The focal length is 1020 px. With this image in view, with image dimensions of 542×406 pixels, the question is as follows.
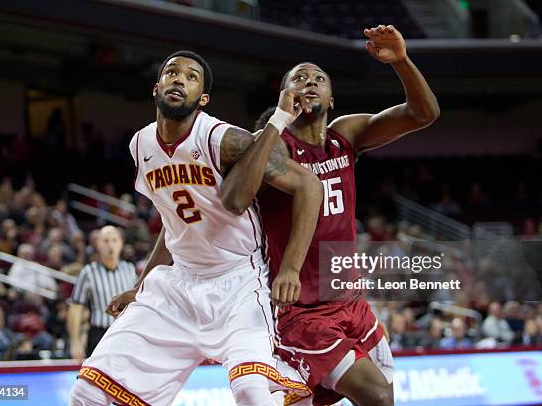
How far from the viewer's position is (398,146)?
76.3 ft

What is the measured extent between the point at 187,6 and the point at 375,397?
12.9 meters

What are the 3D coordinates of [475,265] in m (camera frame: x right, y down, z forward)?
(1.95, 0.59, 9.73)

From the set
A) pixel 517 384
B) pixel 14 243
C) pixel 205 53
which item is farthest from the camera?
pixel 205 53

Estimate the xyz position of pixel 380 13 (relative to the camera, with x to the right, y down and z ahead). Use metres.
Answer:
(2.14, -3.73, 20.08)

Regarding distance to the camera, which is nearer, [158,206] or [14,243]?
[158,206]

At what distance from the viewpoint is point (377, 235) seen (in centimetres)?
1507

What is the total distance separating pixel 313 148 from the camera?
4.91 metres

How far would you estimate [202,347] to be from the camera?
434 centimetres

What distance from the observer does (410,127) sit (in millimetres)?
4938

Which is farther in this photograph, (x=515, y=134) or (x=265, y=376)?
(x=515, y=134)

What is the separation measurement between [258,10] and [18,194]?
633 cm

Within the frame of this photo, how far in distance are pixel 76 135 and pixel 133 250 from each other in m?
8.00

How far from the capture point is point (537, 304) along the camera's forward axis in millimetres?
12397

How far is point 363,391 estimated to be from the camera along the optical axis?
15.0 ft

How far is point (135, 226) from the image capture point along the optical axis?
42.6 feet

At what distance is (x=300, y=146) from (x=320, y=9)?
15524mm

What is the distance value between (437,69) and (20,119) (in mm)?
7912

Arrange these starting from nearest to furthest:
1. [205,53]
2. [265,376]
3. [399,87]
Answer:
[265,376]
[205,53]
[399,87]

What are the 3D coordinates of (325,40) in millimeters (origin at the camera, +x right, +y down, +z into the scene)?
(973, -2920, 18304)

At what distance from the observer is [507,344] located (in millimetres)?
11769

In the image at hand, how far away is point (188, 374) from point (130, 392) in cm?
30

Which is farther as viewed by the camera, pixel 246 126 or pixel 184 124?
pixel 246 126
